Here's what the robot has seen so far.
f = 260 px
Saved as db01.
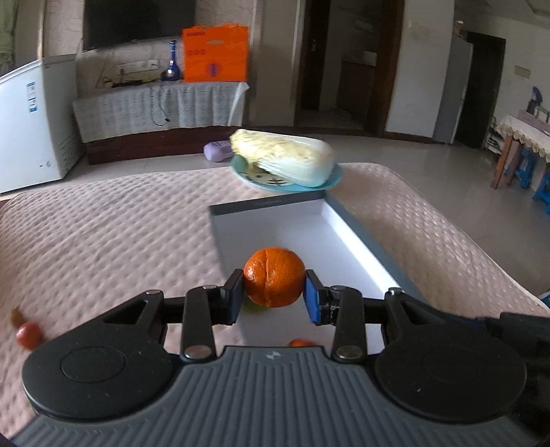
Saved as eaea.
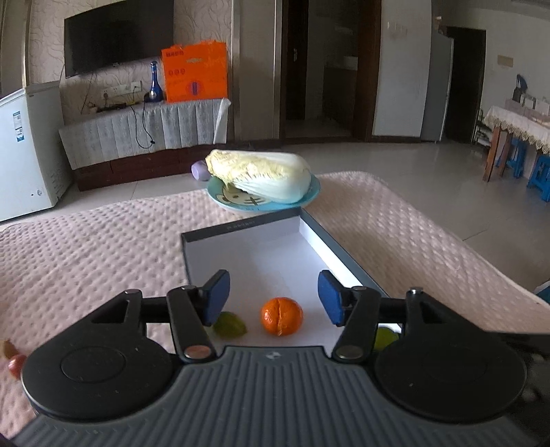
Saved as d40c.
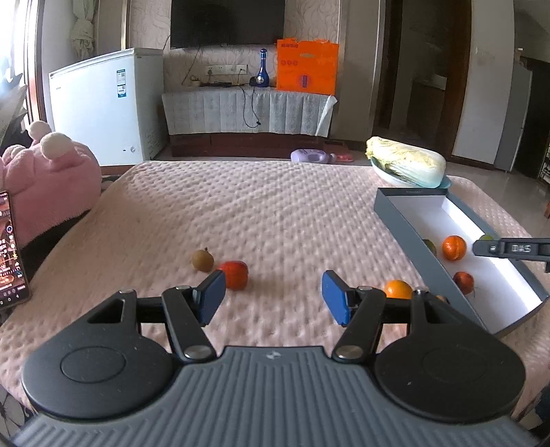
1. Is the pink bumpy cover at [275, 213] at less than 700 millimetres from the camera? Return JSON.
{"value": true}
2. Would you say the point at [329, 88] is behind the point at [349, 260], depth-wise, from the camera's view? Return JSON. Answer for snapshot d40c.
{"value": true}
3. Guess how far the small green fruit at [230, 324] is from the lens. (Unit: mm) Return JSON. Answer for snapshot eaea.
{"value_mm": 225}
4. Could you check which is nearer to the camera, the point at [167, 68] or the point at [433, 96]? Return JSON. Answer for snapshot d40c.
{"value": "point at [167, 68]"}
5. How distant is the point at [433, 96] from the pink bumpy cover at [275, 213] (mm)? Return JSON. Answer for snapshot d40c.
{"value_mm": 3167}
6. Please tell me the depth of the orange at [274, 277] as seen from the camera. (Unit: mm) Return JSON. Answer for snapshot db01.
{"value_mm": 134}
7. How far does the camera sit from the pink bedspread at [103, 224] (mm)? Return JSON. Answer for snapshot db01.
{"value_mm": 336}
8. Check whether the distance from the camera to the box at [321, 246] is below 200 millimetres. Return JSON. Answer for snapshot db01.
{"value": false}
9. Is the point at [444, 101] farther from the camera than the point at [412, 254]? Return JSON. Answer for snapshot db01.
{"value": true}
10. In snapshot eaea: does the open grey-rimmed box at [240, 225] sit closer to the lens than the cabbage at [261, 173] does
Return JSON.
{"value": true}
